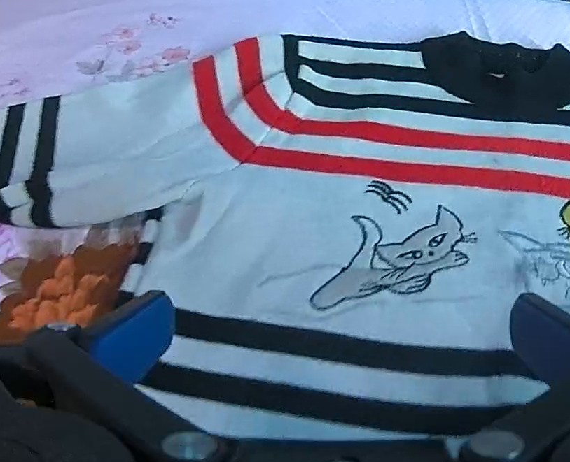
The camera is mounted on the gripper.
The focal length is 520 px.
**Say whether the spot at pixel <136, 144> is located less than 500mm from the camera that shot this. Yes or no?**
Yes

**Say whether the spot at pixel <54, 98> is located less than 800mm from the camera that shot this. Yes or no?**
Yes

**Say whether the spot at pixel <318, 423> is located less than 570mm from the camera that shot this. Yes or no?**
Yes

**Say whether the spot at pixel <31, 244> is located less than 660mm from the camera that shot this. Yes or no?**
Yes

**Say whether the spot at pixel <540, 289> is located less than 170mm from the camera that shot this. Yes or no?**
No

**Say whether the spot at pixel <225, 84> is located less than 200mm from the camera that shot this. Yes or no?**
No

**Tell me the distance between the spot at pixel <136, 144> and the spot at pixel <225, 84>. Tell me briefly.**
Best guess: 86mm.

**Could you estimate how far the spot at pixel <289, 403> is from the camera? Tell me briefly.**
Depth: 247mm.

